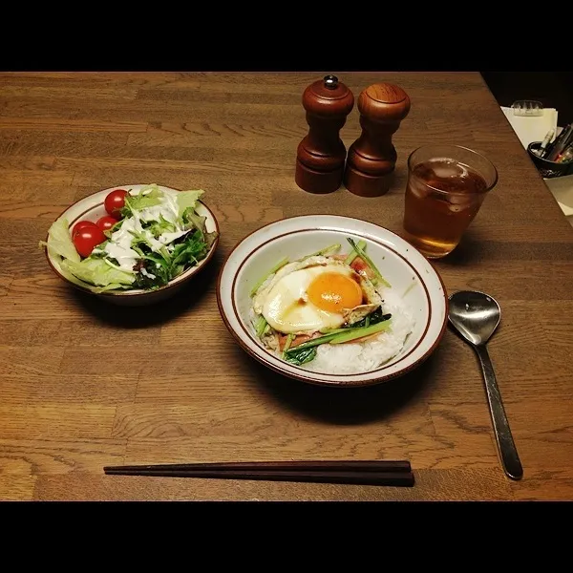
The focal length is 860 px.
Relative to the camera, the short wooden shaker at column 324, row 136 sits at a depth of 81.6cm.
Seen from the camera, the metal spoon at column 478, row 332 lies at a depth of 71.5cm.
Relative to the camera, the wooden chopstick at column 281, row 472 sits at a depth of 62.3cm.
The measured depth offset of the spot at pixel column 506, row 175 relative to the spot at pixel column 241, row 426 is 23.7cm.
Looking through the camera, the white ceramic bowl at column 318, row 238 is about 74.8cm away.
